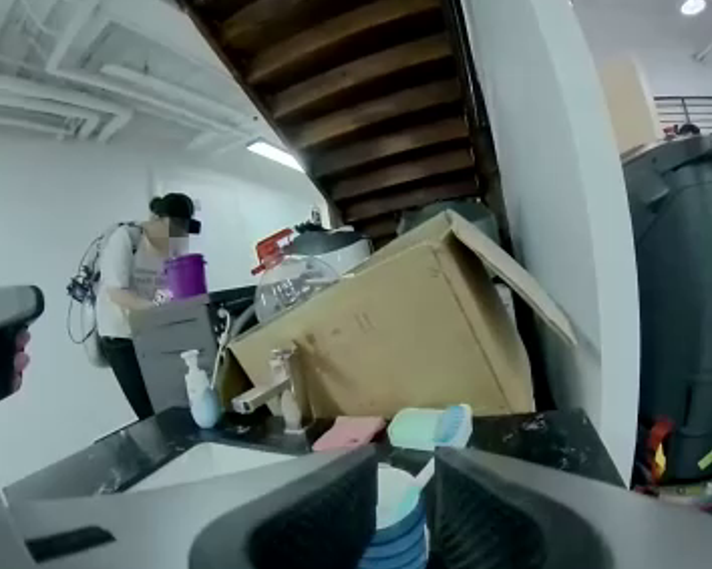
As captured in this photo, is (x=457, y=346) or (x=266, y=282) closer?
(x=457, y=346)

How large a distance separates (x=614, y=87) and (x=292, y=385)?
222.4 centimetres

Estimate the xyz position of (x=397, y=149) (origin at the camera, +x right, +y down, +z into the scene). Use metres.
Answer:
(0.272, -0.961, 2.058)

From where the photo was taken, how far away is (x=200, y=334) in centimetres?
88.9

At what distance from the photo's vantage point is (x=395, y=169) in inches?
91.03

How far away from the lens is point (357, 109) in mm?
1889

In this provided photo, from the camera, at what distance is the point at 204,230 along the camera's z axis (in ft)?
9.958

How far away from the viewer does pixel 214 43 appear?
1.424m

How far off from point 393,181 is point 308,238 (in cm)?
103.6

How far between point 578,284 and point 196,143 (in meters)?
3.343

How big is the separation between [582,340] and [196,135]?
11.281ft

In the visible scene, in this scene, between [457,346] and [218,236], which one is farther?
[218,236]

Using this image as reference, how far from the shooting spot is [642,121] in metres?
1.159

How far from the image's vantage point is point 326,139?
204.6 centimetres

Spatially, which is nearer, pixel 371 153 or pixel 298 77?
pixel 298 77

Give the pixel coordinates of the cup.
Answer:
(395, 535)

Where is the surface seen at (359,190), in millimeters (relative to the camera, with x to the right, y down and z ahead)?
(14, -778, 2465)

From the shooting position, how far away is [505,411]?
0.431m
